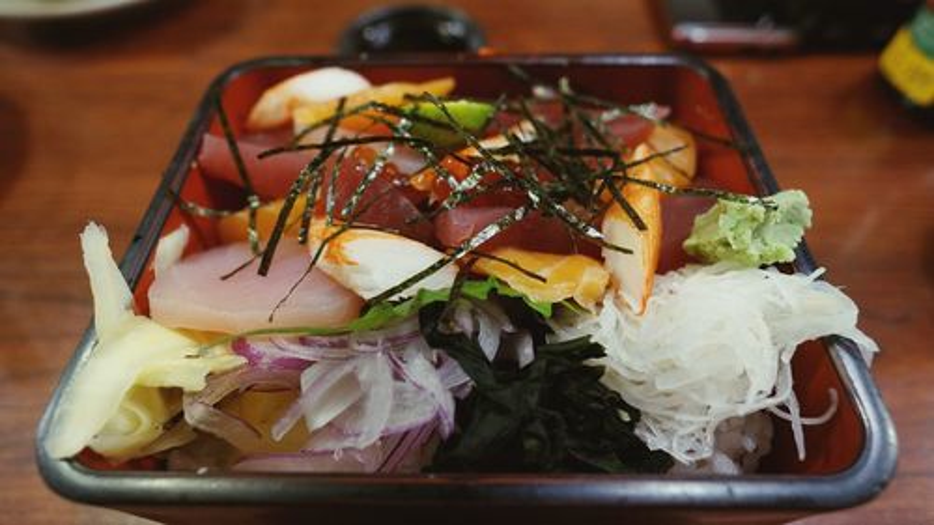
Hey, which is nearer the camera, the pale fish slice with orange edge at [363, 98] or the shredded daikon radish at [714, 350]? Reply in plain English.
the shredded daikon radish
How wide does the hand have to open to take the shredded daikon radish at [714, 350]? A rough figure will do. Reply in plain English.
Just about 5 cm.
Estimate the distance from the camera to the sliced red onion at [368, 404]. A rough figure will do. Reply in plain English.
21 cm, roughly.
